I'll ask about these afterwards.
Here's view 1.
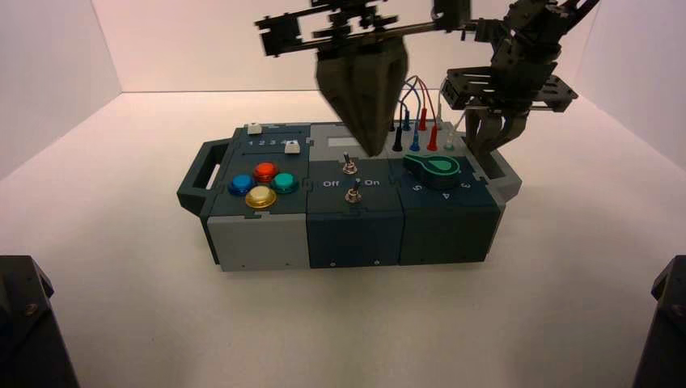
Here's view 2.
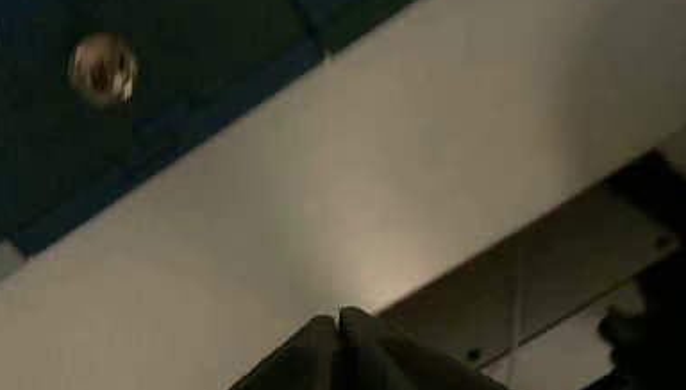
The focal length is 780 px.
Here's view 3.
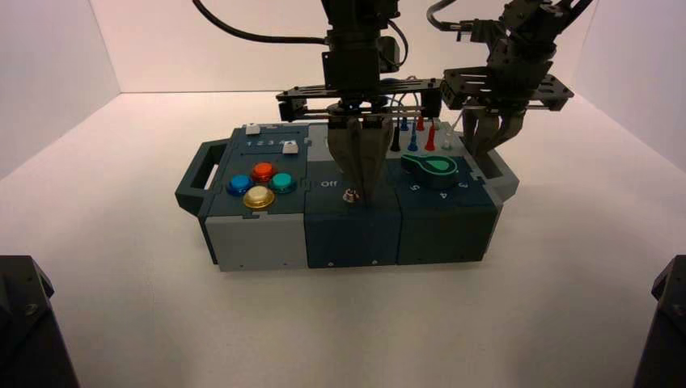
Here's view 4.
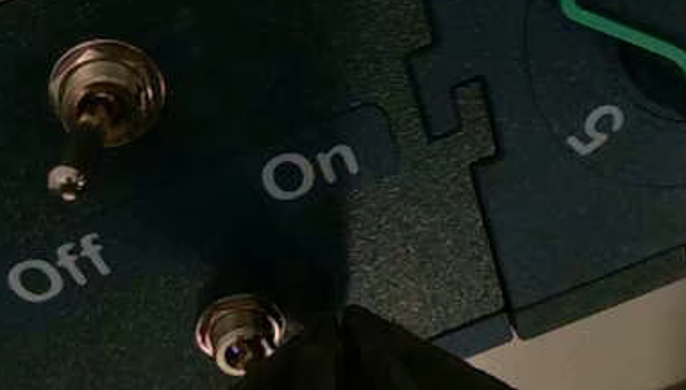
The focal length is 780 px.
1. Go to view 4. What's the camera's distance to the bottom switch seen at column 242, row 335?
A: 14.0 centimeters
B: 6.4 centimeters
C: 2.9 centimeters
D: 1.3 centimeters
A
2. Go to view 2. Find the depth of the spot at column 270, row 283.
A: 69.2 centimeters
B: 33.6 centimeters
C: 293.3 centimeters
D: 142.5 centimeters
B
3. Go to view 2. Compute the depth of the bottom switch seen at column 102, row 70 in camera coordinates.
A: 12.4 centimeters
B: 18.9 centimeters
B
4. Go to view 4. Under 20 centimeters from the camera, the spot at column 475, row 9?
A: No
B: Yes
B
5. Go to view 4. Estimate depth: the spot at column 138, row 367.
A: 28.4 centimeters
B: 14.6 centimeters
B
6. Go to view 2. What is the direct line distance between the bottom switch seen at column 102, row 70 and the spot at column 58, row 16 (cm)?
1.6 centimeters
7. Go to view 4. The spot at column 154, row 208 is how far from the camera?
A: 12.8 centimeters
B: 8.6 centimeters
A
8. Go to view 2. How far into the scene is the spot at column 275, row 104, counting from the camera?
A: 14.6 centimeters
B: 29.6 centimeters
B
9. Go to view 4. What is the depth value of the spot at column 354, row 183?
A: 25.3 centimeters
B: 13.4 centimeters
B
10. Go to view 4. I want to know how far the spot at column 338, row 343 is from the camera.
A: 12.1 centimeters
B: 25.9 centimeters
A
